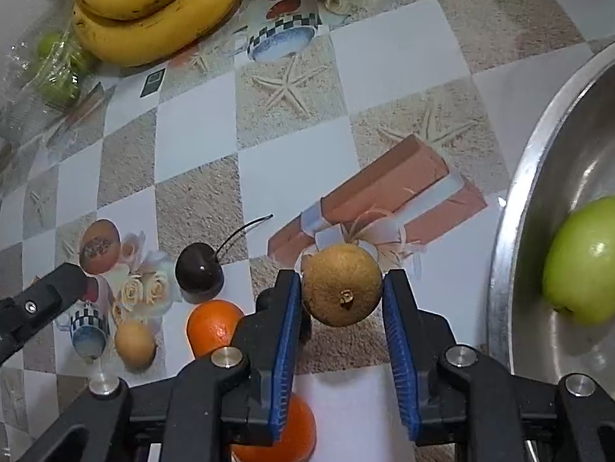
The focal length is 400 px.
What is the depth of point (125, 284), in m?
0.230
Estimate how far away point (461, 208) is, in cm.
17.1
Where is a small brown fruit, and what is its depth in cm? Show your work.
Pixel: (340, 276)
Endpoints: (342, 244), (342, 326)
Apparent size = 326 - 244 = 82 px
Real size: about 2.6 cm
Distance = focal length * real size / apparent size = 400 * 2.6 / 82 = 12.7 cm
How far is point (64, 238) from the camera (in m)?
0.271
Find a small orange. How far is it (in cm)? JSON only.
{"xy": [297, 444], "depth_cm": 13.8}
